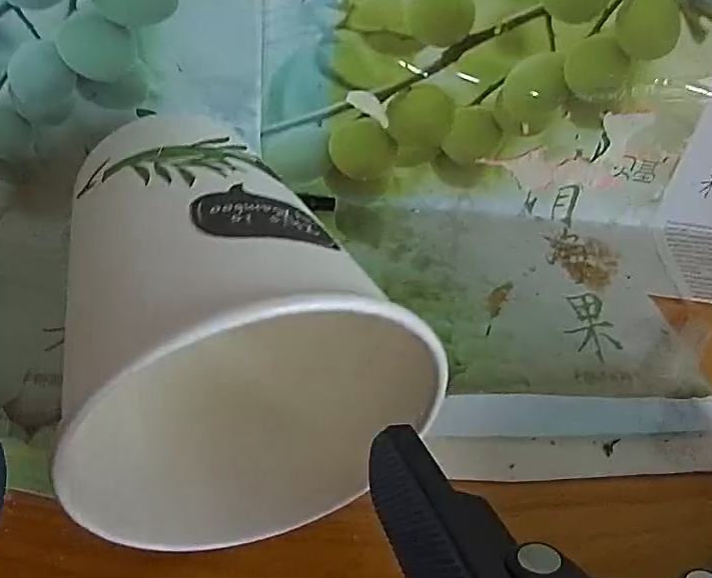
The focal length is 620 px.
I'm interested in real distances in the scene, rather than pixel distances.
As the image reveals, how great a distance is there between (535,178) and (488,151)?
2.3 cm

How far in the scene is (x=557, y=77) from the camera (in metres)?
0.179

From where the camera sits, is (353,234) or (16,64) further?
(353,234)

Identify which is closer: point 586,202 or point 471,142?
point 471,142

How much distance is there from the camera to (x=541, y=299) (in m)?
0.194

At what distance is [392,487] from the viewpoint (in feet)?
0.340

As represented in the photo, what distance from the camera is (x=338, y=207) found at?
20.8cm

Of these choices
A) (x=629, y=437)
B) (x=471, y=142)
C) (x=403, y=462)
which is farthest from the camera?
(x=471, y=142)

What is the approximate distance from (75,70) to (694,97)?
204mm

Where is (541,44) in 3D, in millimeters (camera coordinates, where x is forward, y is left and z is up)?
(171, -59, 71)

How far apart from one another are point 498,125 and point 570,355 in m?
0.074

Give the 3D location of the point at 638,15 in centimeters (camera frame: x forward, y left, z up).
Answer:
(16.4, -9.2, 8.0)

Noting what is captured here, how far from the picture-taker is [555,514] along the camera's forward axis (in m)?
0.147

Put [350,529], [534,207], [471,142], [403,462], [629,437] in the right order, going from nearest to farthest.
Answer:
[403,462] → [350,529] → [629,437] → [471,142] → [534,207]

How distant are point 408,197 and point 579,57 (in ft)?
0.249

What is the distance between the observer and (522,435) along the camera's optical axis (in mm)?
160

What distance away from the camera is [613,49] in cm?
17.2

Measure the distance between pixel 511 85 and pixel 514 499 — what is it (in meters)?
0.119

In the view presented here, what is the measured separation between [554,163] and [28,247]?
0.585 feet

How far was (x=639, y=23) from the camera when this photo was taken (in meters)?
0.165

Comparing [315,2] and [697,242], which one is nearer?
[315,2]

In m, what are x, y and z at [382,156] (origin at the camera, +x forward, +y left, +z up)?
(0.198, -0.009, 0.043)

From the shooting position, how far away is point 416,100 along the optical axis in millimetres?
184
